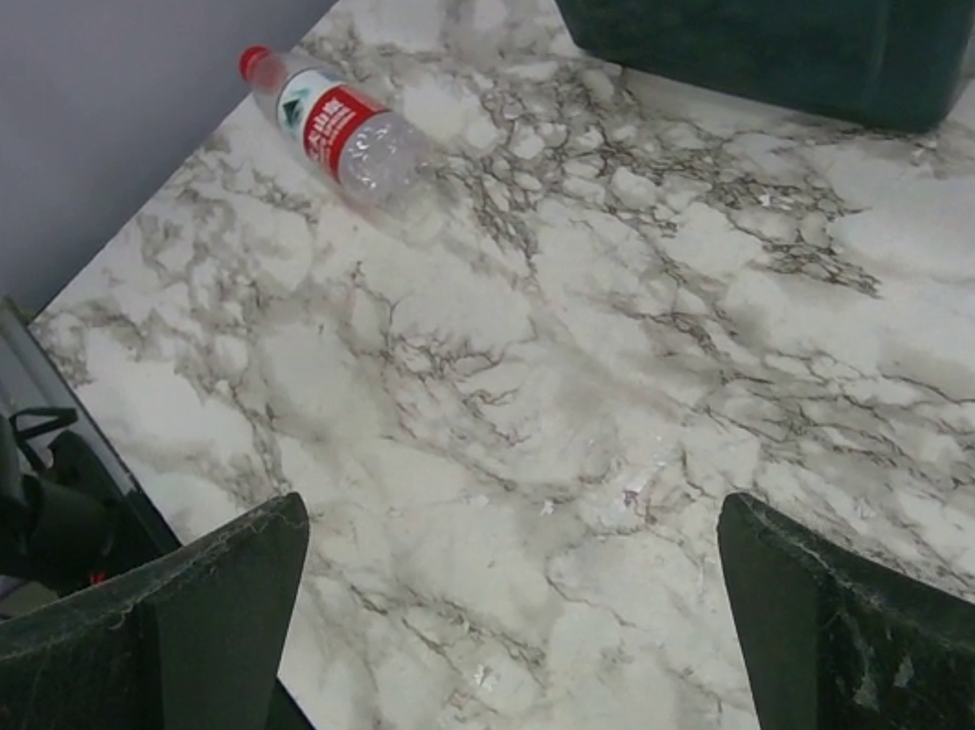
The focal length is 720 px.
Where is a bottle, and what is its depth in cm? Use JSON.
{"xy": [367, 146], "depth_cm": 47.3}
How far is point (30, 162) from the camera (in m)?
0.59
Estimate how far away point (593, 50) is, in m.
0.51
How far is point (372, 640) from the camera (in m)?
0.40
